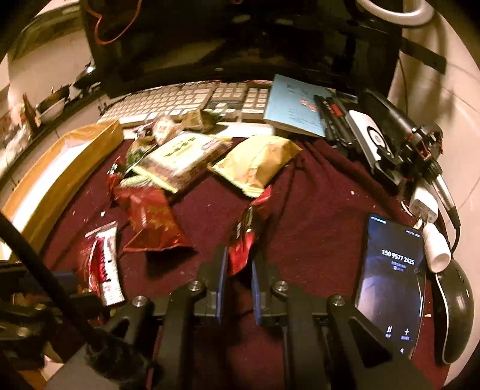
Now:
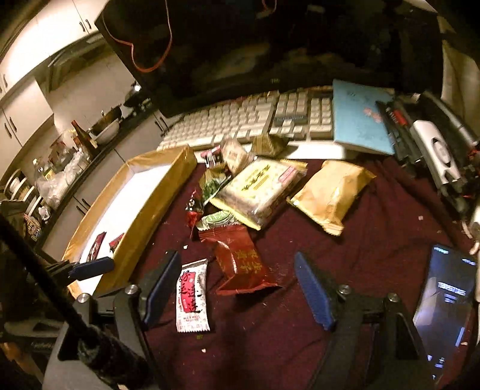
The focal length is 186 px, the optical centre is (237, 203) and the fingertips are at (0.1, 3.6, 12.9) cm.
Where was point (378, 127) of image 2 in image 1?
[311, 114]
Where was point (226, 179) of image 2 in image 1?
[151, 148]
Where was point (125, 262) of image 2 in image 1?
[38, 229]
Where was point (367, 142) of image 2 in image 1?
[297, 123]
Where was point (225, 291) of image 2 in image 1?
[133, 249]
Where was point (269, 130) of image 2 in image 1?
[202, 109]
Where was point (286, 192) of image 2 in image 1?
[208, 160]
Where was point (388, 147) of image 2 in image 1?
[319, 130]
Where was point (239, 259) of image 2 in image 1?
[149, 212]
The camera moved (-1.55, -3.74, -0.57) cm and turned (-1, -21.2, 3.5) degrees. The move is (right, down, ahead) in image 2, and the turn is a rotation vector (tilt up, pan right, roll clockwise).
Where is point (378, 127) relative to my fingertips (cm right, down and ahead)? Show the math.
In image 1: (311, 114)
Lens distortion: too large to triangulate
Estimated depth ≈ 18.2 cm
Right of the camera ≈ 19.0 cm
Down from the camera ≈ -10.2 cm
From the fingertips = (right, down, depth) - fingertips = (19.0, -10.2, 18.2) - (0.1, 3.6, 12.9) = (18.9, -13.8, 5.3) cm
If I closed now, would that point be between the fingertips? no
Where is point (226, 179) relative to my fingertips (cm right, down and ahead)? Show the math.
In image 1: (151, 148)
Lens distortion: too large to triangulate
Estimated depth ≈ 23.3 cm
Right of the camera = (x - centre x) × depth / focal length = (226 - 237) × 23.3 / 186 = -1.4 cm
Down from the camera = (y - centre y) × depth / focal length = (179 - 203) × 23.3 / 186 = -3.0 cm
From the fingertips = (right, down, depth) - fingertips = (-1.4, -3.0, 23.3) - (0.1, 3.6, 12.9) = (-1.5, -6.6, 10.4) cm
If I closed now, would that point be between the fingertips? no
